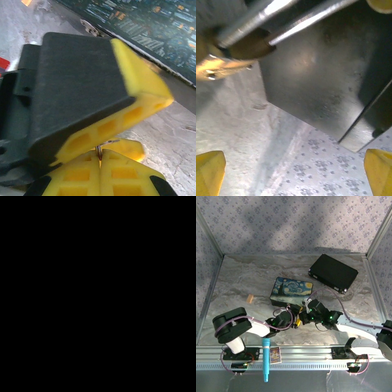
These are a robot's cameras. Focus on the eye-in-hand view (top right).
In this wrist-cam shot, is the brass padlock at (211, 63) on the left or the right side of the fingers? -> left
